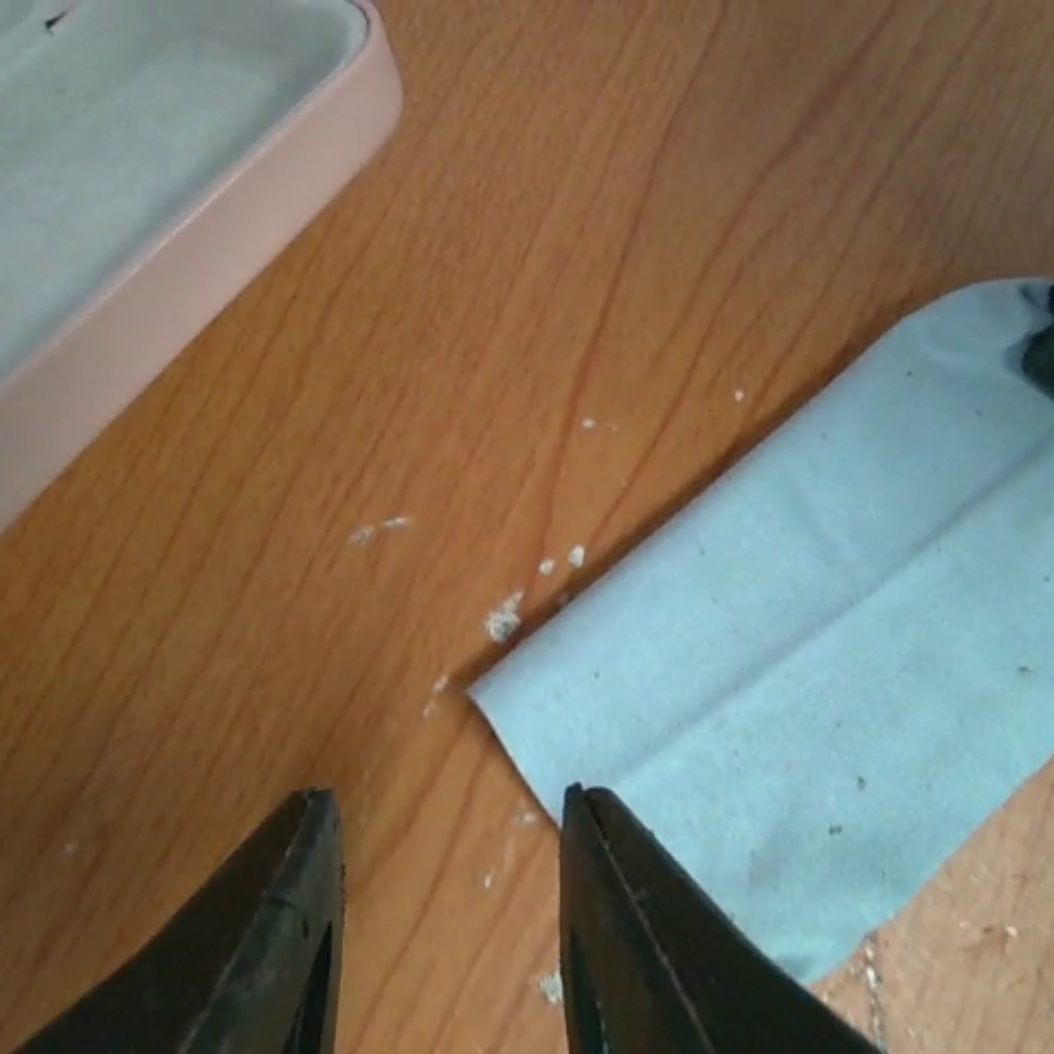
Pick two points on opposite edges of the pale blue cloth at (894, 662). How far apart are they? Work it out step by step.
Actual size ≈ 7.0 cm
Edges: (731, 470), (1009, 796)
Size in the image = √((1009 − 731)² + (796 − 470)²) = 428 px
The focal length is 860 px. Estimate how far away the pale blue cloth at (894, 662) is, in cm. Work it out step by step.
Depth = focal length × actual size ÷ size in the image = 860 × 7.0 ÷ 428 = 14.1 cm
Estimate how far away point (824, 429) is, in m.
0.153
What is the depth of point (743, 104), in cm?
17.1
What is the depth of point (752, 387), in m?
0.156
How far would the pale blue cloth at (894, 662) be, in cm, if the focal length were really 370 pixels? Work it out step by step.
Depth = focal length × actual size ÷ size in the image = 370 × 7.0 ÷ 428 = 6.1 cm
